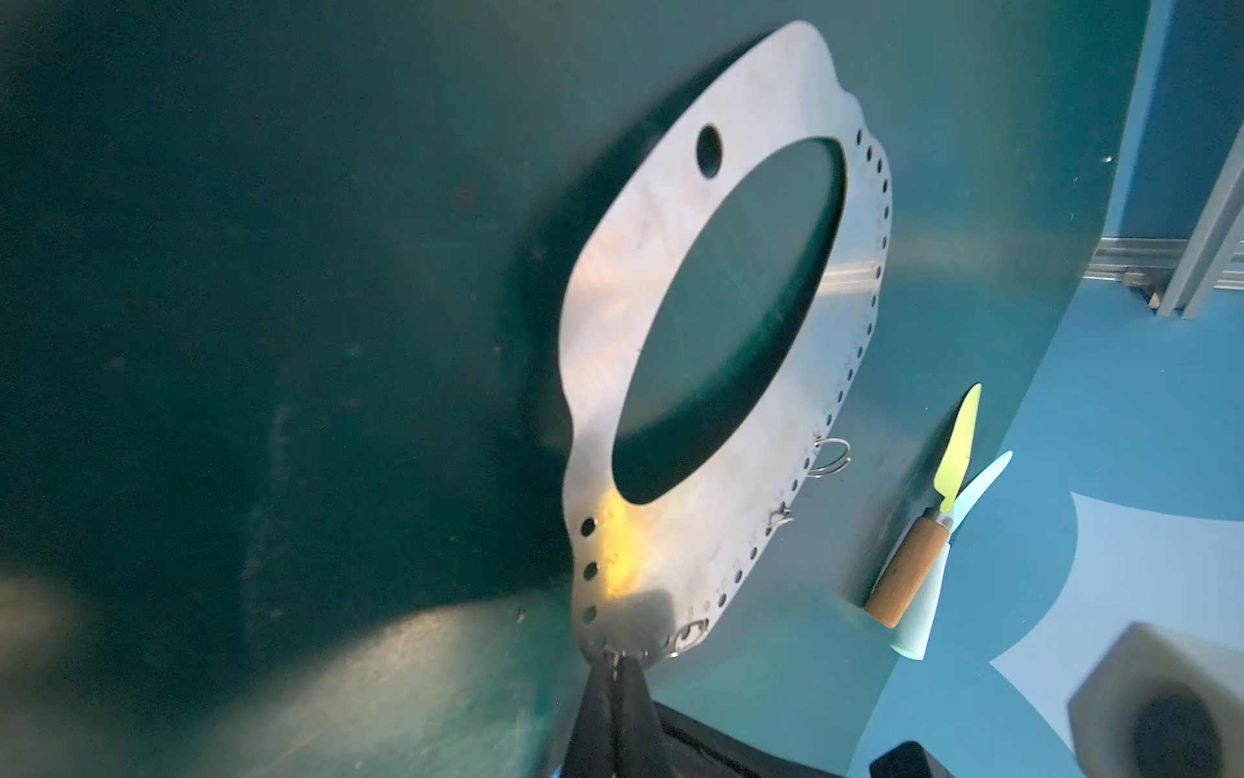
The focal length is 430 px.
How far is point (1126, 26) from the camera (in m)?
0.267
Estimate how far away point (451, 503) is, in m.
0.084
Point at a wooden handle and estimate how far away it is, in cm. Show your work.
Pixel: (913, 560)
Edges: (877, 620), (937, 521)
Apparent span = sqrt((937 - 877)^2 + (620 - 521)^2) = 116 px
True span: about 7.9 cm
Depth = focal length * true span / apparent span = 430 * 7.9 / 116 = 29.3 cm
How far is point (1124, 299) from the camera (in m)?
0.496
